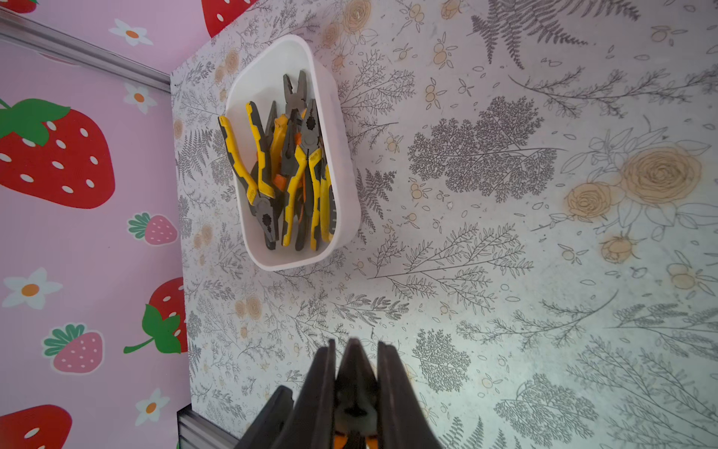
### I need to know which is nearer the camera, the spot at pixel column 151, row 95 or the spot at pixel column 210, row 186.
spot at pixel column 210, row 186

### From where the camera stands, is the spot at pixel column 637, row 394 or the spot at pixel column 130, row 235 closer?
spot at pixel column 637, row 394

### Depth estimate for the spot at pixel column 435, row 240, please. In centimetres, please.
27.2

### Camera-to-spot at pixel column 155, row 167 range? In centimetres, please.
59.3

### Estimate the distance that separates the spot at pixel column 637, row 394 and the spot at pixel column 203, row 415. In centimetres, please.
70.1

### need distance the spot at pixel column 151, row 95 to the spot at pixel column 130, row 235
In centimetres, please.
30.9

